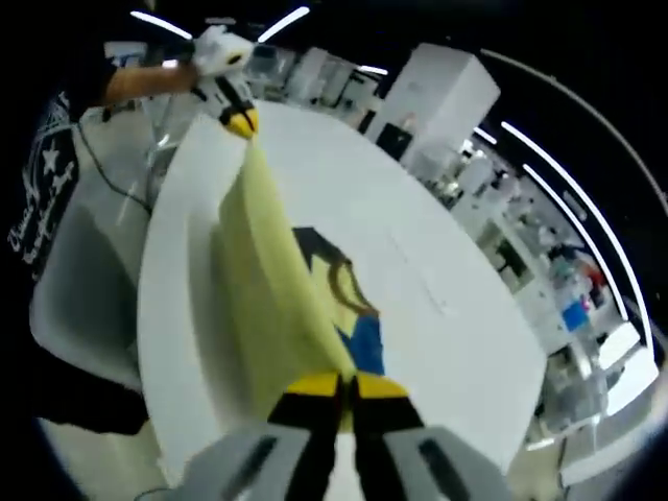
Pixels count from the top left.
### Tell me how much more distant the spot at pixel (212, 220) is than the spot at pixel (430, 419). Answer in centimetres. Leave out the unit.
7.8

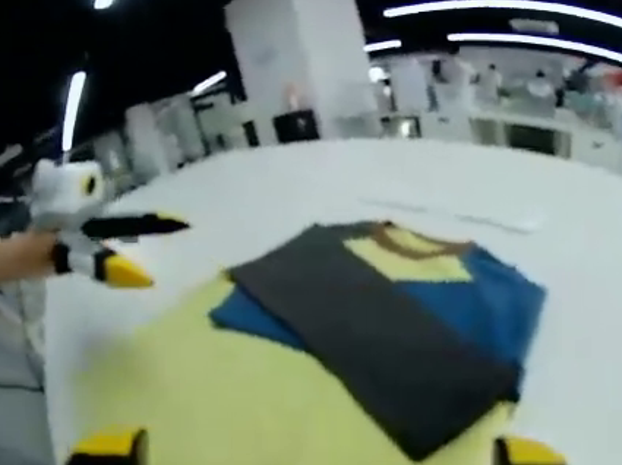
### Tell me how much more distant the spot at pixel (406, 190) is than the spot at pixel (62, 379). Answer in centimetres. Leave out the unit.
29.6

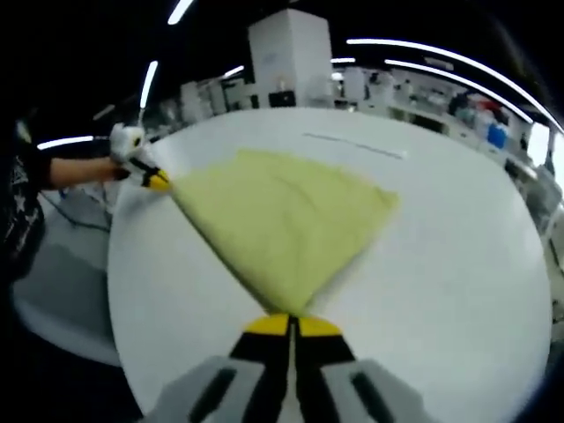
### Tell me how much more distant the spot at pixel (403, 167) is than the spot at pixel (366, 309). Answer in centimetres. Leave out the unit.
17.1

